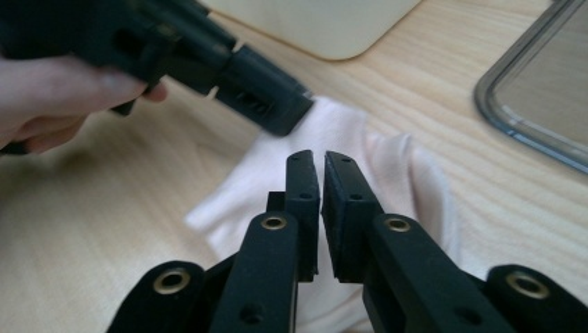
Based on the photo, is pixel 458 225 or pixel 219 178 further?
pixel 219 178

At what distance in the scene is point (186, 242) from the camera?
0.14 metres

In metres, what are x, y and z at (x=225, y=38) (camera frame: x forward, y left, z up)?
(0.136, 0.031, 0.058)

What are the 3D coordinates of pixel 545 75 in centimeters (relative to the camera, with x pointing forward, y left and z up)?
(16.9, -14.3, 5.1)

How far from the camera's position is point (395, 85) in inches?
7.17

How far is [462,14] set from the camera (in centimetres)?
21.0

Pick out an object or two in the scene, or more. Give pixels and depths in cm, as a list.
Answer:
- sock (347, 128): 12.6 cm

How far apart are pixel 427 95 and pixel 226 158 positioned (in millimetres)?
121

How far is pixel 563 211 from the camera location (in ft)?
0.42

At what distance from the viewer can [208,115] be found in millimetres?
190

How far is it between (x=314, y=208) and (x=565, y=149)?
0.14 meters

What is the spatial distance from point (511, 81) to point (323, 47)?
11.0 centimetres

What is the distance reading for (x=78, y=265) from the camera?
14.7 cm

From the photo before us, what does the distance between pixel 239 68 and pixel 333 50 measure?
0.09m

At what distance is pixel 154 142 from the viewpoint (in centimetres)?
18.4

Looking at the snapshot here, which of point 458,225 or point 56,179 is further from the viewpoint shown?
point 56,179

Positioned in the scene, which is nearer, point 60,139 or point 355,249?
point 355,249

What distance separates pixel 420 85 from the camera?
0.588 ft
